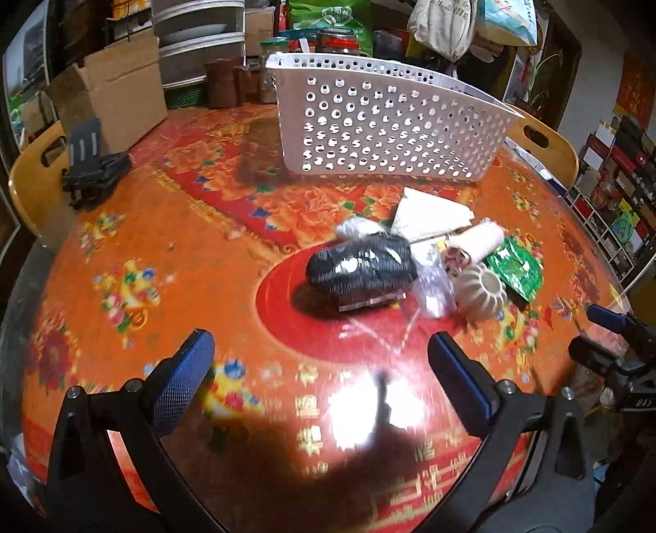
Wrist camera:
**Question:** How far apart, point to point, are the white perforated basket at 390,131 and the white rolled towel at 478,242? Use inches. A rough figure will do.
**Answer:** 5 in

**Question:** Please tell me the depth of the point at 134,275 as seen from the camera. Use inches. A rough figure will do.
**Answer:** 7 in

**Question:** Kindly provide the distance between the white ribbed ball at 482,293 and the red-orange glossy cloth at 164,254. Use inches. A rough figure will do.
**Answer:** 10 in

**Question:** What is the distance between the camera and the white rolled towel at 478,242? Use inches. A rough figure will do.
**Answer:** 7 in

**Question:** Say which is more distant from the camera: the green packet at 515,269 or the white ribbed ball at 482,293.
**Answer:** The green packet

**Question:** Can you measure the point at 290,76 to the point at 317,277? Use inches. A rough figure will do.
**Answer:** 6 in

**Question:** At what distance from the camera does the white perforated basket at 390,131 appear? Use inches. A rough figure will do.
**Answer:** 8 in

